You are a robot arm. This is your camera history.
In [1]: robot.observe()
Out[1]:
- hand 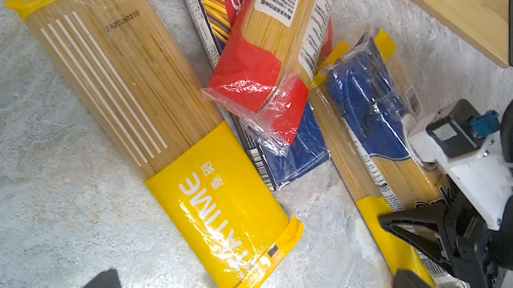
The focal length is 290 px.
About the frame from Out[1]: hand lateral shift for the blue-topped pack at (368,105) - 0.094 m to the right
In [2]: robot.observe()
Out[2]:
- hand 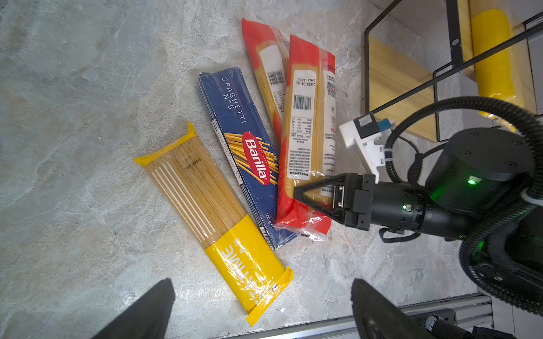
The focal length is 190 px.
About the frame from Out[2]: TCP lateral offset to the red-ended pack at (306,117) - 0.067 m to the right
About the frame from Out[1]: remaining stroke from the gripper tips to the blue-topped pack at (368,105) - 0.166 m
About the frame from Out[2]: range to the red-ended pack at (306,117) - 0.303 m
